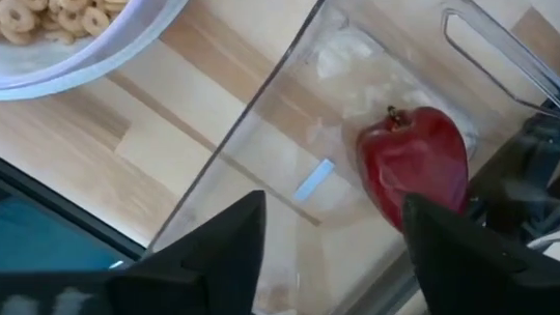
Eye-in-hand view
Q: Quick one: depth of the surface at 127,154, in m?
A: Roughly 0.251 meters from the viewpoint.
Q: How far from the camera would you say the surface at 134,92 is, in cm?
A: Looks like 23.9 centimeters.
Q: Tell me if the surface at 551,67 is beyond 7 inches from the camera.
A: Yes
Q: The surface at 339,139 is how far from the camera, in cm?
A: Looks like 24.6 centimeters.
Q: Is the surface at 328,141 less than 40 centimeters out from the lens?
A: Yes
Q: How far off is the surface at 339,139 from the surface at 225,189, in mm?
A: Somewhere around 94 millimeters.
